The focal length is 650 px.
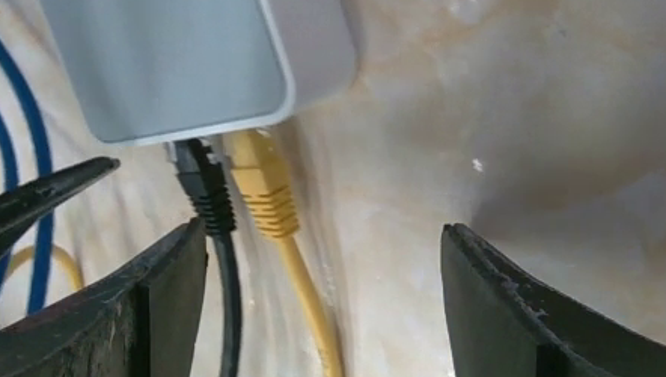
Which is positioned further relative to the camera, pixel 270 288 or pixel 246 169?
pixel 270 288

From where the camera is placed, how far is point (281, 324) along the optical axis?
8.78 inches

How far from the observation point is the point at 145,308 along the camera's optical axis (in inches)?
3.97

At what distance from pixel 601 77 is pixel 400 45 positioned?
44 mm

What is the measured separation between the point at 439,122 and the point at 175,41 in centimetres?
6.8

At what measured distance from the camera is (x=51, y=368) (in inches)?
2.83

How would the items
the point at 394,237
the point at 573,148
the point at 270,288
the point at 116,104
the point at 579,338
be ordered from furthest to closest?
the point at 270,288, the point at 116,104, the point at 394,237, the point at 573,148, the point at 579,338

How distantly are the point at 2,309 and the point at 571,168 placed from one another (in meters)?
0.425

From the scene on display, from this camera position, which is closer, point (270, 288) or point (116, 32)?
point (116, 32)

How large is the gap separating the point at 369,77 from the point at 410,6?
21 millimetres

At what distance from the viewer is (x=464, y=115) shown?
0.139 m

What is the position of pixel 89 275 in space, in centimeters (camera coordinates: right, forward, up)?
(-11.9, 32.2, -4.2)

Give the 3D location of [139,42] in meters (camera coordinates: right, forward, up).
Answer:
(-0.051, 0.170, 0.038)

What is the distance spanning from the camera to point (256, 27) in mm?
137

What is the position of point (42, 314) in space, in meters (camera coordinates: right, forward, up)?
(-0.041, 0.094, -0.018)

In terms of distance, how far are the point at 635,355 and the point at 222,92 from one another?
108 mm

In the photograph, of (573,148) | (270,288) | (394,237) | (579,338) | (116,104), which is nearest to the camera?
(579,338)

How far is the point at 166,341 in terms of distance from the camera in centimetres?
11.4

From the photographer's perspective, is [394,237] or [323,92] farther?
[394,237]

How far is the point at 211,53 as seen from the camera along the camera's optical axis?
0.496 feet

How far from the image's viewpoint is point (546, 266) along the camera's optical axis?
142 millimetres

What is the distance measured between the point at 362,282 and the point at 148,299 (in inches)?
3.62

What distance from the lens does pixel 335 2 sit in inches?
5.78
